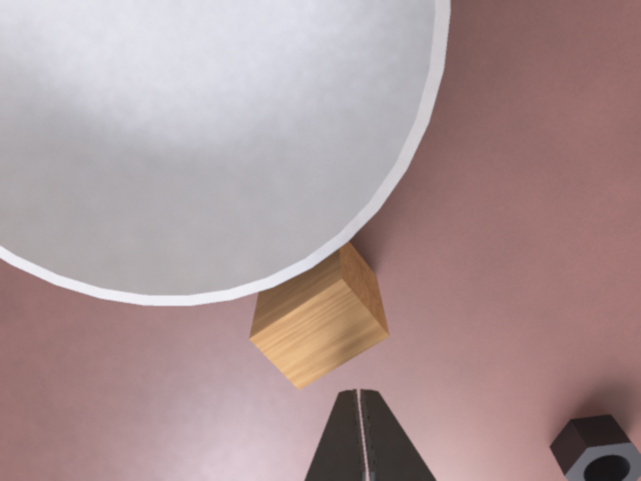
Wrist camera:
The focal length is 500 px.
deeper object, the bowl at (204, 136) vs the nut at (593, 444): the nut
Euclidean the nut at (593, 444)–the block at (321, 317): 12 cm
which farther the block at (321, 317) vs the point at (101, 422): the point at (101, 422)
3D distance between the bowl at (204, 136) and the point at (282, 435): 12 cm
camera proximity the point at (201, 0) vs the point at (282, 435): the point at (201, 0)
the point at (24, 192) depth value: 13 cm
